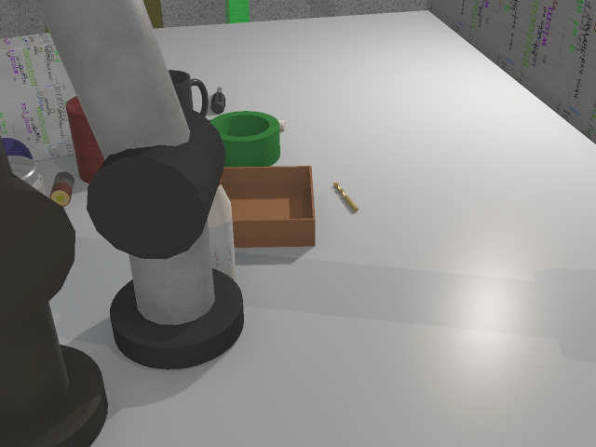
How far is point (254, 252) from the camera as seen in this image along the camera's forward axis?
2.752 feet

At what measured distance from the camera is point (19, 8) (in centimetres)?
314.0

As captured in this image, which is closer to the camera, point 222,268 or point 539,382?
point 539,382

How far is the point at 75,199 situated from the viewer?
949 millimetres

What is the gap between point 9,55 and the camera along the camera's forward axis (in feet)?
3.13

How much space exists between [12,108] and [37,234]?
0.57m

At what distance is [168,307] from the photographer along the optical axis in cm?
66.6

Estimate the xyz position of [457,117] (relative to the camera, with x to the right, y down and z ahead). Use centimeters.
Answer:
(26.1, -17.3, 116.1)

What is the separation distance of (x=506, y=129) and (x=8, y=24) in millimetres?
2721

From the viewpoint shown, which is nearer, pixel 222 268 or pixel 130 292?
pixel 130 292

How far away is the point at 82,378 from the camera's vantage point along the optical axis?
61.7 cm

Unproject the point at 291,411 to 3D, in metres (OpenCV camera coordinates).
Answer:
(-0.006, 0.166, 0.630)

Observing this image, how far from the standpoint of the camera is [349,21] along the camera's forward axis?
161.7 cm

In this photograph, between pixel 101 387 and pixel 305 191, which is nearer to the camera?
pixel 101 387

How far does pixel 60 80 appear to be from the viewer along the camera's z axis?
1.00m

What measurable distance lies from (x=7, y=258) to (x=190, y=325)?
228mm

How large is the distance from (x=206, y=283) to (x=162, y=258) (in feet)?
0.24
